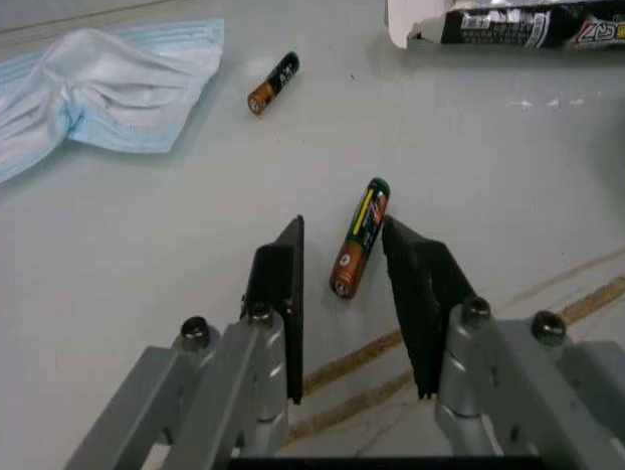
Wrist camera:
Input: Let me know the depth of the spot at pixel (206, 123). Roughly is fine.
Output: I'd say 17 centimetres.
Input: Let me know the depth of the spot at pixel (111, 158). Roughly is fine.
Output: I'd say 16 centimetres.
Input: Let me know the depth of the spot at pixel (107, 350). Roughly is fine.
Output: I'd say 11 centimetres.
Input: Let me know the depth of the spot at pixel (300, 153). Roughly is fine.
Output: I'd say 16 centimetres.
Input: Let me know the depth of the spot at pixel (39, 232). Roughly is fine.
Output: I'd say 14 centimetres.
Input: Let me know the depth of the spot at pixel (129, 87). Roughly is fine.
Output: I'd say 20 centimetres.
